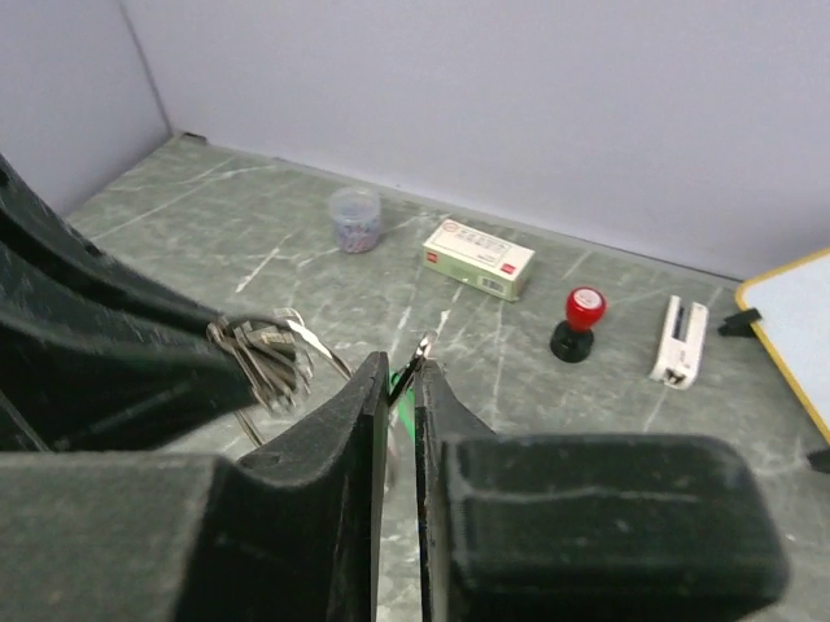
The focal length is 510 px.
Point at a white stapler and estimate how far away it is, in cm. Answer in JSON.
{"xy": [681, 350], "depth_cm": 48.3}
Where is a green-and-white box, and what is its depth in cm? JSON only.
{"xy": [459, 252], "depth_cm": 55.4}
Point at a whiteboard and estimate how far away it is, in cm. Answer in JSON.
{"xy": [791, 297], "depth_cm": 49.6}
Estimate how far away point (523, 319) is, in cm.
54.2
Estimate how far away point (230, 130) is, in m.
0.747
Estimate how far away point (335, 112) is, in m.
0.656
